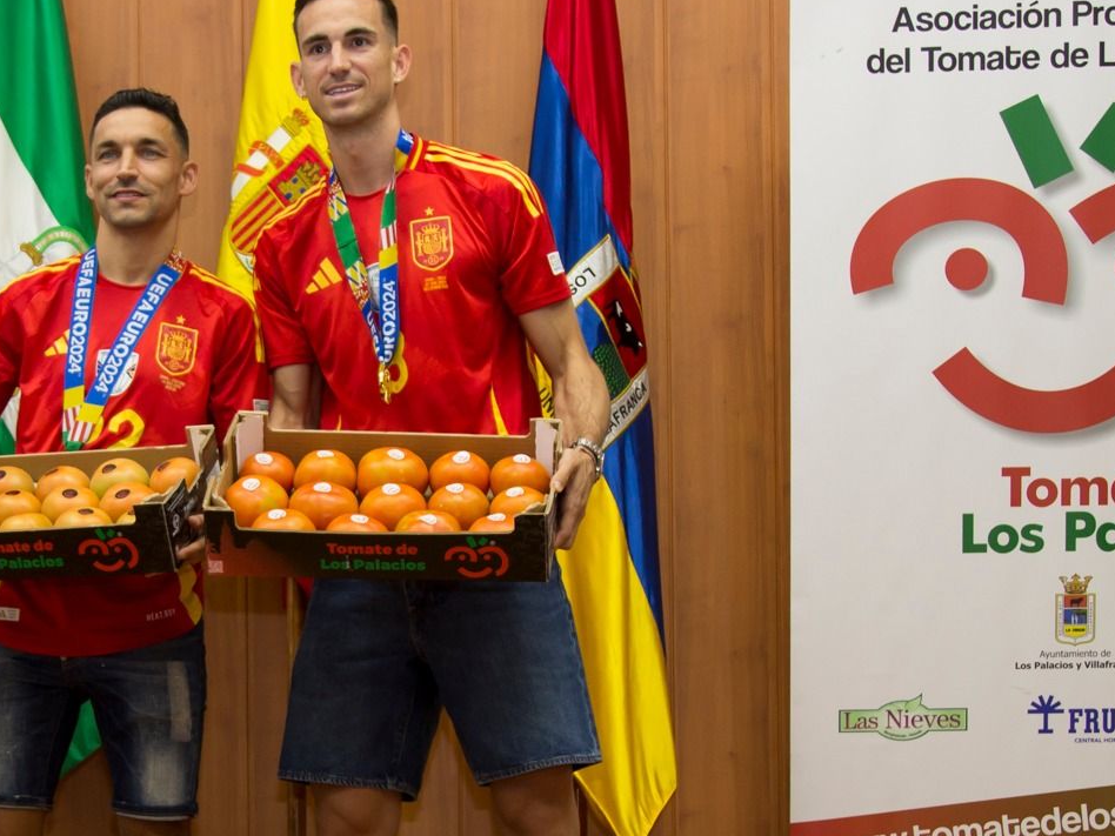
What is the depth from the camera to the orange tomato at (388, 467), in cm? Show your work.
Edge pixels: (357, 472), (428, 468)
Physical size parallel to the image plane: about 9.6 cm
Apparent size = sqrt((428 - 357)^2 + (472 - 468)^2) = 71 px
Focal length: about 1810 px
Distance = focal length * physical size / apparent size = 1810 * 9.6 / 71 = 244.7 cm
